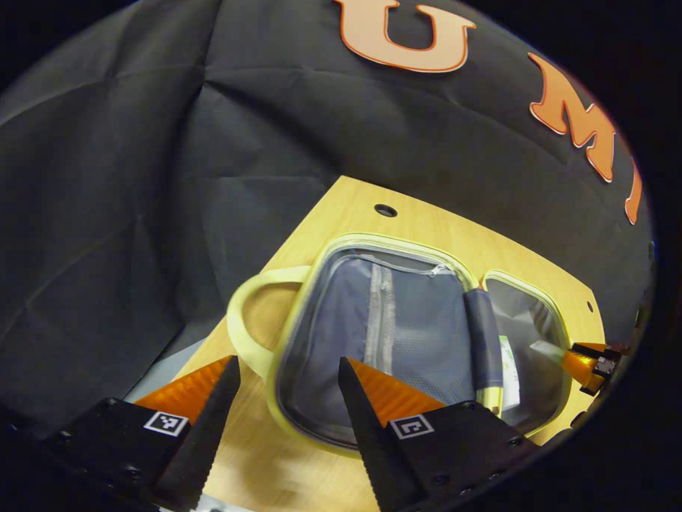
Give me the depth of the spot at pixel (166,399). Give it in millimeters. approximately 66 millimetres
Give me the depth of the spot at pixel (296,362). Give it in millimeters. approximately 190 millimetres
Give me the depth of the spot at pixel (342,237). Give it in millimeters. approximately 315 millimetres
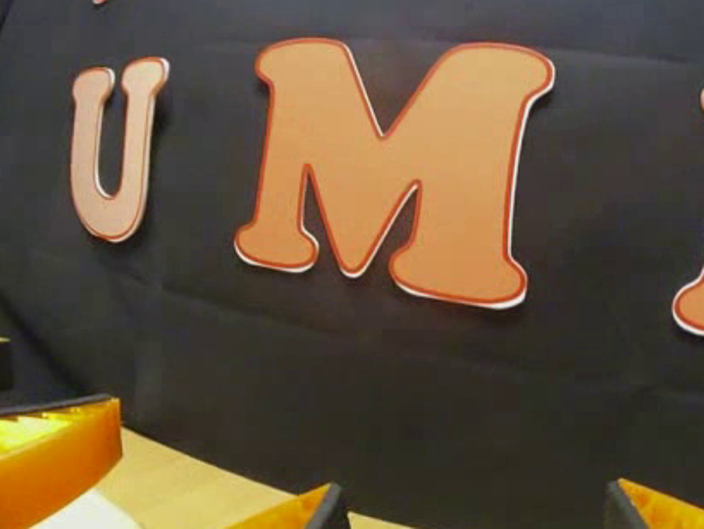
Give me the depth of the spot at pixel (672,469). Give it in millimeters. approximately 517 millimetres
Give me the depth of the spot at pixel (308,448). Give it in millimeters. approximately 729 millimetres
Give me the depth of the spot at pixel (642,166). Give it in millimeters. approximately 501 millimetres
